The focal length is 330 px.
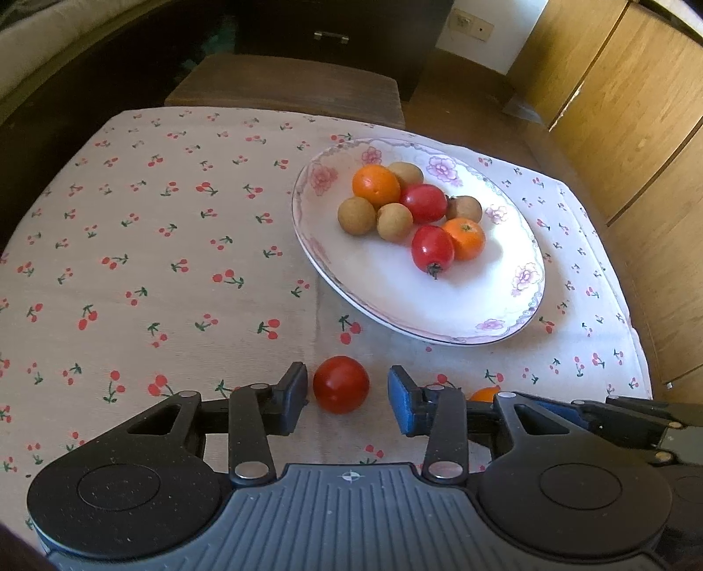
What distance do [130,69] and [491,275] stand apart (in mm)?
513

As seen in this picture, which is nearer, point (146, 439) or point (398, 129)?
point (146, 439)

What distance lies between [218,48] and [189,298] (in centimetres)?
77.6

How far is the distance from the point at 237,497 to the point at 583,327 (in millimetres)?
292

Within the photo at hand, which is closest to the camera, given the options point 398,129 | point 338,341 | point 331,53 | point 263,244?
point 338,341

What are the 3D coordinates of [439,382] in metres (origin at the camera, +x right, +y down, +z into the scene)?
(0.052, 0.050, 0.186)

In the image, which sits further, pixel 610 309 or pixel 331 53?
pixel 331 53

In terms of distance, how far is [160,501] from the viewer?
4.5cm

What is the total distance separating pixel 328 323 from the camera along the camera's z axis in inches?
7.49

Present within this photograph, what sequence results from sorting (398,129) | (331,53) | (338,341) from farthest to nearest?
(331,53) → (398,129) → (338,341)

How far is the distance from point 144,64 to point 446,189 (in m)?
0.471

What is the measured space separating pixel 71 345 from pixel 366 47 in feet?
3.022

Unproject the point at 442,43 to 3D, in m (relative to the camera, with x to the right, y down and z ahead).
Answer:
(0.352, -0.978, 0.950)

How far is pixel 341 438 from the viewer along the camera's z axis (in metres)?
0.158

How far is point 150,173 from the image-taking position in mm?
220

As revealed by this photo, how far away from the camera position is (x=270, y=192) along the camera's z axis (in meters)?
0.236

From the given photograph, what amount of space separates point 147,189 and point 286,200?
112mm

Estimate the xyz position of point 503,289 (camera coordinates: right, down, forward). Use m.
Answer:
(0.110, -0.006, 0.218)

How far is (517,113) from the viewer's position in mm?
996

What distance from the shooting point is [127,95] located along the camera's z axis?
0.314m

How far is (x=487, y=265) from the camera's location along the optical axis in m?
0.234

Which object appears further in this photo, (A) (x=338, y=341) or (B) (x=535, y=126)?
(B) (x=535, y=126)

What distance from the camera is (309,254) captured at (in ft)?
0.560
